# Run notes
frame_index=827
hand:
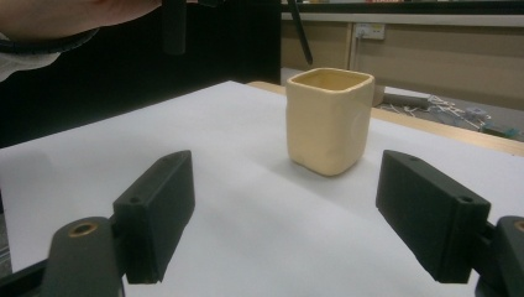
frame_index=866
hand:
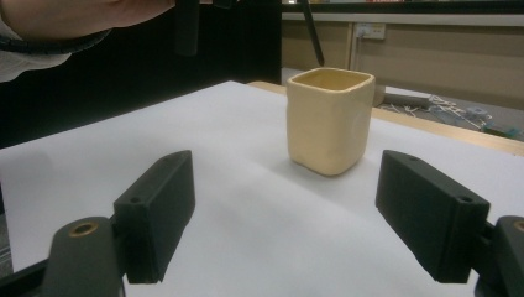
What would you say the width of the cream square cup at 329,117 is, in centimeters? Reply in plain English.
Probably around 9.6 cm.
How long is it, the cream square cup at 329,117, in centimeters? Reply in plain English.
It comes to about 13.6 cm.
